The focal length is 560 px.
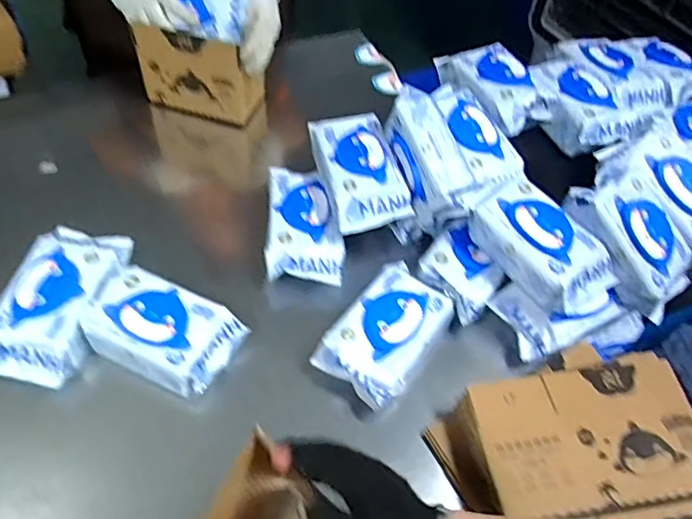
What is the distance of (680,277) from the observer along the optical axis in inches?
32.34

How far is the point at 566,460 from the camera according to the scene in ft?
2.12

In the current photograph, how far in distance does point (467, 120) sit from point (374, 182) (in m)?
0.21

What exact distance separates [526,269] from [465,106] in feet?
1.05

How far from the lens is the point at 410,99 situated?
0.84 meters

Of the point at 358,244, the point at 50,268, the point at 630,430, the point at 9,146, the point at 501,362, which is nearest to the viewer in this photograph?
the point at 630,430

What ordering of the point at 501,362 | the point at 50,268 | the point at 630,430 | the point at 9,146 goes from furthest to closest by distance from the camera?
1. the point at 9,146
2. the point at 501,362
3. the point at 50,268
4. the point at 630,430

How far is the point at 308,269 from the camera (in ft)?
2.67

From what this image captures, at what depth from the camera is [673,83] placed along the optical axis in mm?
1046

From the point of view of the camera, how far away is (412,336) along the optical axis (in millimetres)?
736

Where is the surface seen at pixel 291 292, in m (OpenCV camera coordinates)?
(-0.087, 0.053, 0.902)

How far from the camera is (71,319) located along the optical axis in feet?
2.35

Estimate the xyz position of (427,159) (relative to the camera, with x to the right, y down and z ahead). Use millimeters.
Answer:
(117, -143, 796)

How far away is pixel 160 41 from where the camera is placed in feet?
3.23

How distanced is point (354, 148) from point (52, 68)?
0.83m

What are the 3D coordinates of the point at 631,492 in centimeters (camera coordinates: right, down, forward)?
(32.8, 26.8, 63.8)

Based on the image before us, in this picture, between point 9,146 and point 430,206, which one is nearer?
point 430,206

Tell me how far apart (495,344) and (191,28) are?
735 mm

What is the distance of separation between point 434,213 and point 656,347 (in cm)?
81.5

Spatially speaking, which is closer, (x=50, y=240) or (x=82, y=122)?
(x=50, y=240)

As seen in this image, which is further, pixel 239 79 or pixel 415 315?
pixel 239 79

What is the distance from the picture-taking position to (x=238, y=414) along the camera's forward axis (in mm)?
802

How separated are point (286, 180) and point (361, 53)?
0.54m
